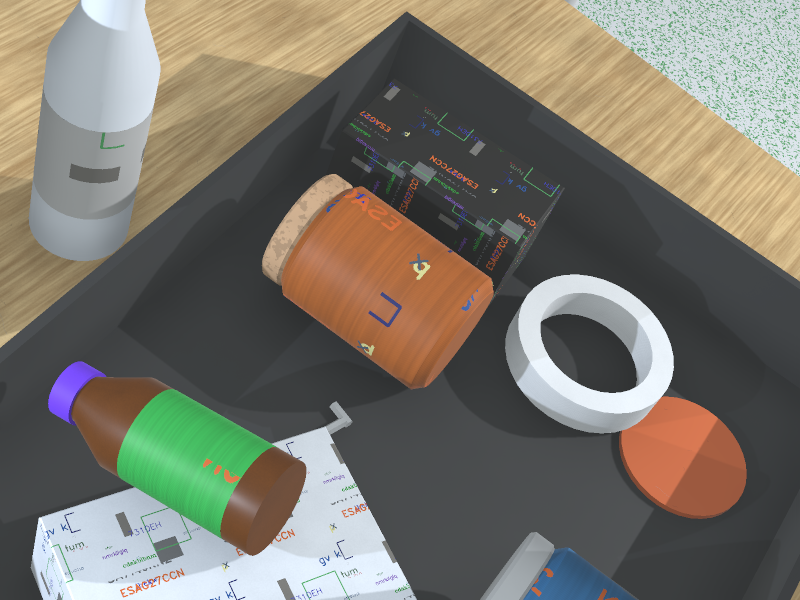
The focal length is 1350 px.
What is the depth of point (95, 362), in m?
0.770
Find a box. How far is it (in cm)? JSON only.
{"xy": [446, 180], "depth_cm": 82.8}
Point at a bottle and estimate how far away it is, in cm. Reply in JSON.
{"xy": [182, 454], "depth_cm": 64.0}
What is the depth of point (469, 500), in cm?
78.7
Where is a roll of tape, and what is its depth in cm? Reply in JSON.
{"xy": [565, 391], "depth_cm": 81.9}
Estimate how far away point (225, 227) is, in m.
0.849
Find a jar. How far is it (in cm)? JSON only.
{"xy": [376, 279], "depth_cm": 77.0}
